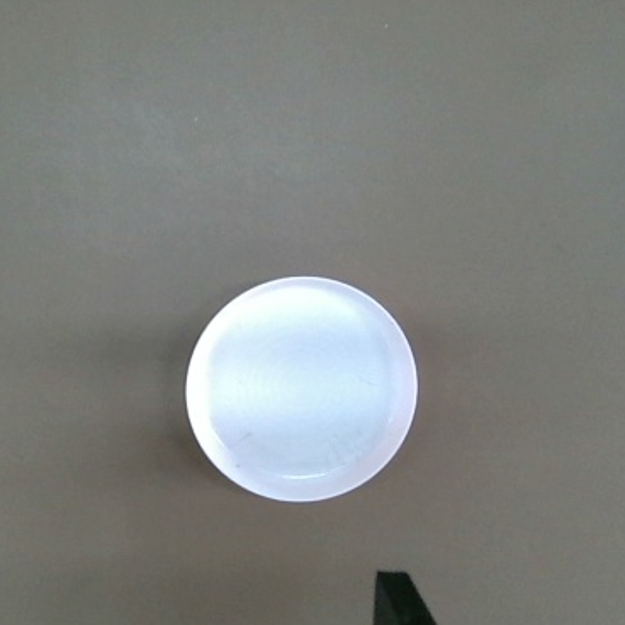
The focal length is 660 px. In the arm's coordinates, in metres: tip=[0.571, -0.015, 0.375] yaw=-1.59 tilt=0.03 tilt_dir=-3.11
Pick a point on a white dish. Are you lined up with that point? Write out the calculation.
White dish: at (301, 377)
Going straight down, the gripper lands at: (213, 355)
Gap right in the image ≈ 0.072 m
Gap up in the image ≈ -0.021 m
Image right, in the arm's axes = (cos(yaw), sin(yaw)) = (cos(-1.59), sin(-1.59)) = (-0.019, -1.000)
Image up, in the arm's axes = (-sin(yaw), cos(yaw)) = (1.000, -0.019)
Move = gap right × image right + gap up × image up = 0.072 × (-0.019, -1.000) + (-0.021) × (1.000, -0.019) = (-0.022, -0.072) m
Goal = tip + move = (0.571, -0.015) + (-0.022, -0.072) = (0.549, -0.087) m
Length of the move = √((-0.022)² + (-0.072)²) = 0.075 m
Lined up (within 0.02 m)? 0.075 ≥ 0.02, so no
